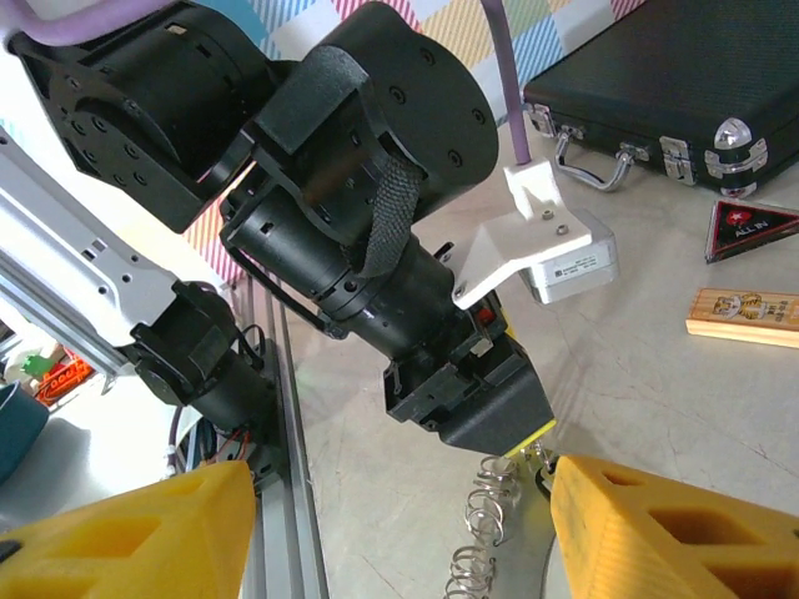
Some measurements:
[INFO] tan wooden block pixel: (743, 315)
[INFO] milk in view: No
